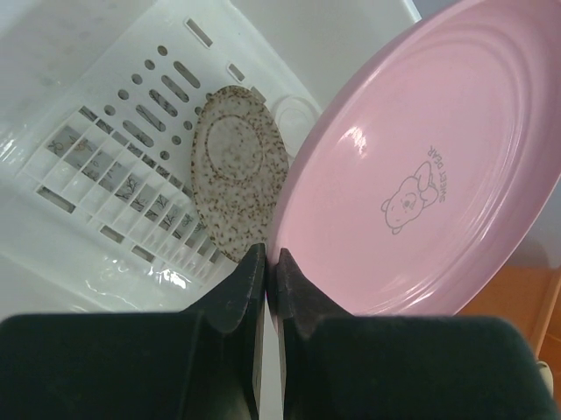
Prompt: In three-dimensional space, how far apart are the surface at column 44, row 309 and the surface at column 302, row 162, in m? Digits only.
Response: 0.25

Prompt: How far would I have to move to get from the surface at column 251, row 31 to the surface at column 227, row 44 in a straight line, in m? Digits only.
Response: 0.03

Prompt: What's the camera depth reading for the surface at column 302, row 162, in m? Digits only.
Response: 0.12

